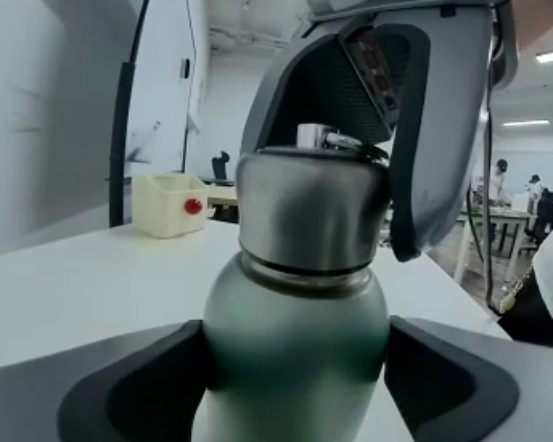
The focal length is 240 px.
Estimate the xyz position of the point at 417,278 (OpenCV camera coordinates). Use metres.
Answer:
(0.216, 0.093, 0.339)

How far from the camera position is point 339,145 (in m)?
0.08

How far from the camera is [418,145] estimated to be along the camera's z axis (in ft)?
0.19

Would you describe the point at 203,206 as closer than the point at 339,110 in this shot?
No

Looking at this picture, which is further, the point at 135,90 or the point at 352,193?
the point at 135,90

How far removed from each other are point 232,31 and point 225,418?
476.2 cm

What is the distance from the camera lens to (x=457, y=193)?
0.05m

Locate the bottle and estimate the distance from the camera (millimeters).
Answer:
(293, 341), 80 millimeters

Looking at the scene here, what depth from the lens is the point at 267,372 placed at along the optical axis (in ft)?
0.27

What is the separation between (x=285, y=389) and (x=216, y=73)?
17.686ft

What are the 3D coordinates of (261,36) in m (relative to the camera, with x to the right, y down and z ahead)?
(-0.308, -3.188, 3.512)

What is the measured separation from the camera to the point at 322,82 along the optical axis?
11.7 centimetres

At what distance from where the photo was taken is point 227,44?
3.88 m

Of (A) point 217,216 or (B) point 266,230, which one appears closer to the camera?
(B) point 266,230

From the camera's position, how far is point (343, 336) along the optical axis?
0.08 metres

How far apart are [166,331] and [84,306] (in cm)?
17.0

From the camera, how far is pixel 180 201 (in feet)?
1.38

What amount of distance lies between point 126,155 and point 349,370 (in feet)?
2.44
